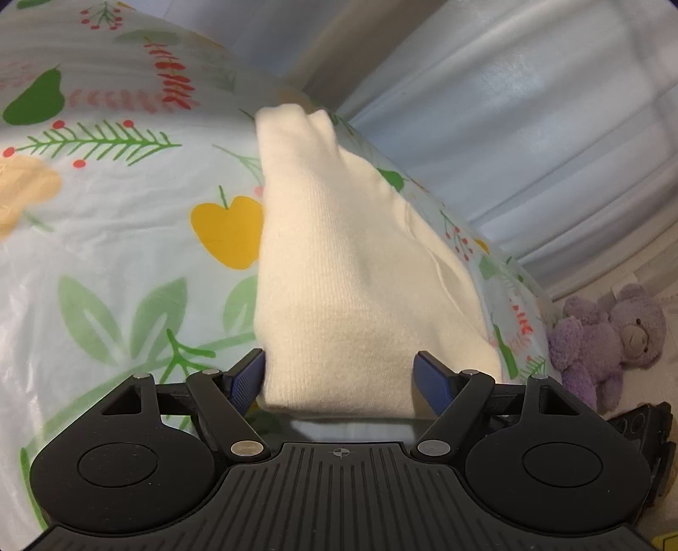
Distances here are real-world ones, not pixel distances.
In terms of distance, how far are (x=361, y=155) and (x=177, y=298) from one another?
302 millimetres

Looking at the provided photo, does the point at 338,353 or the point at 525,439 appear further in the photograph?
the point at 338,353

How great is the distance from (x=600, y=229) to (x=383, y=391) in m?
0.752

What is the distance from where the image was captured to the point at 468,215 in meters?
0.610

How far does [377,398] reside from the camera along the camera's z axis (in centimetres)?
15.5

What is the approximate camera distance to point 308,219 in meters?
0.189

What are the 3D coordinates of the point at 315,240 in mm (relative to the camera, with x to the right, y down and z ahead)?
(-14, -23, 181)

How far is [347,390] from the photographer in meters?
0.151

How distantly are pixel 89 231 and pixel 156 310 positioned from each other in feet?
0.212

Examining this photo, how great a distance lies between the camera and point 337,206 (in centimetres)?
21.3

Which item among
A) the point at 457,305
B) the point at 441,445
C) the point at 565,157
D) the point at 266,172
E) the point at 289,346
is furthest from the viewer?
the point at 565,157

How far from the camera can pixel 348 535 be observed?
3.9 cm

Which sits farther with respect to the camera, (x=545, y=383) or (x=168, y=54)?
(x=168, y=54)

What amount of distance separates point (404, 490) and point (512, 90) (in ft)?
1.751

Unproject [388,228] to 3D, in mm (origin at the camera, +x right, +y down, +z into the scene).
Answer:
(41, -43, 258)

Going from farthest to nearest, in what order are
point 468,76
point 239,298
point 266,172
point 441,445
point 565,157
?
point 565,157 → point 468,76 → point 266,172 → point 239,298 → point 441,445

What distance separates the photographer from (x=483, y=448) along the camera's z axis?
0.057 meters

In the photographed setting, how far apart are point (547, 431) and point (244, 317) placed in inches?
6.45

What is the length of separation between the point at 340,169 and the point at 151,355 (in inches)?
8.42

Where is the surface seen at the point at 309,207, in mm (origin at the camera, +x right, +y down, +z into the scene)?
(-19, -46, 195)

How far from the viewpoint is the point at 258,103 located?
0.988 ft

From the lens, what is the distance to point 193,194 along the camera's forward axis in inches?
7.90

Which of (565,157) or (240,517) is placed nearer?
(240,517)
